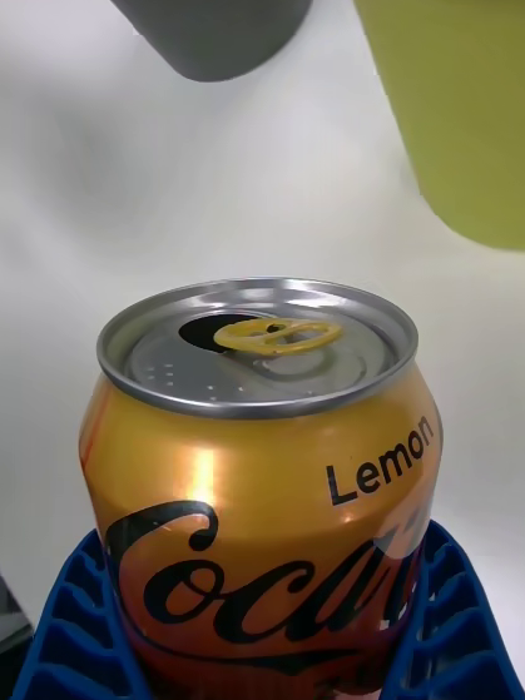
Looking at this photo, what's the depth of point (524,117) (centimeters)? 18.2
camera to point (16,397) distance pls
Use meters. 0.461
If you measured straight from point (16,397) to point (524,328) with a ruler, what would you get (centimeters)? 43.0
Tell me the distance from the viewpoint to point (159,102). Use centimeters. 49.7
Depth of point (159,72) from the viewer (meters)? 0.508
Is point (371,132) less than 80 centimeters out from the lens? yes
